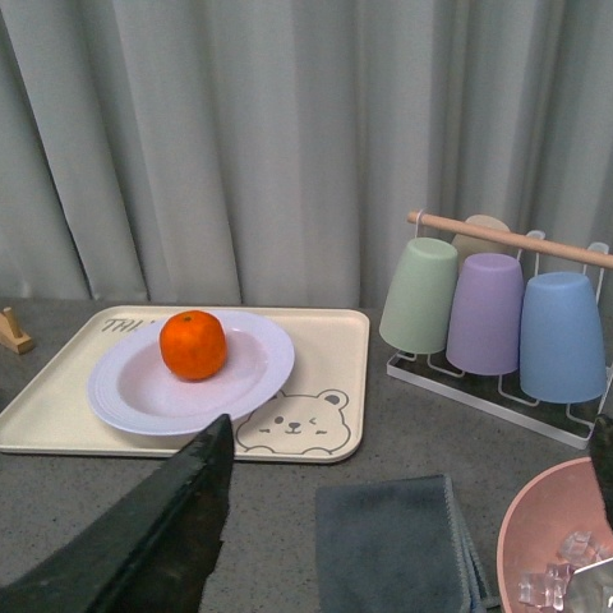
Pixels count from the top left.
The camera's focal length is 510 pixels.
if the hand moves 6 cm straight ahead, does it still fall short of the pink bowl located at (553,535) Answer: Yes.
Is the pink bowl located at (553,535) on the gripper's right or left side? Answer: Right.
